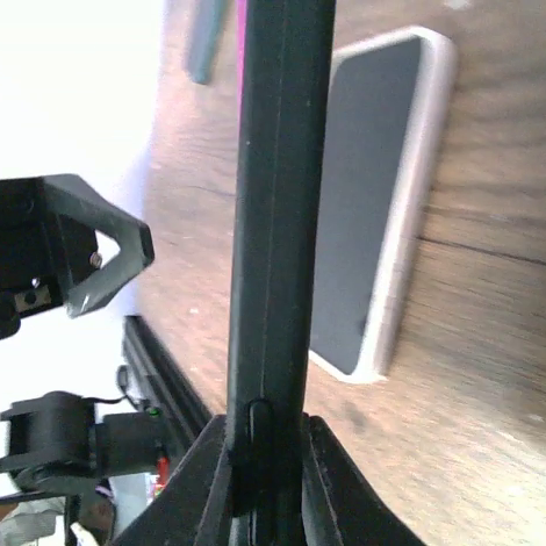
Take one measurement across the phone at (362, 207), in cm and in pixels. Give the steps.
True span: about 15.2 cm
Edge pixels: (327, 371), (402, 29)
Span in the image = sqrt((402 - 327)^2 + (371 - 29)^2) = 350 px
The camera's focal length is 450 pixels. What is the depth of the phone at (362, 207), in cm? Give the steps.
Distance from the camera = focal length * true span / span in the image = 450 * 15.2 / 350 = 19.5 cm
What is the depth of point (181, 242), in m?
0.487
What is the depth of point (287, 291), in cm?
6.5
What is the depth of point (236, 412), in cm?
6.9
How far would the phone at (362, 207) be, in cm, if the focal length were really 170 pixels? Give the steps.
Distance from the camera = focal length * true span / span in the image = 170 * 15.2 / 350 = 7.4 cm
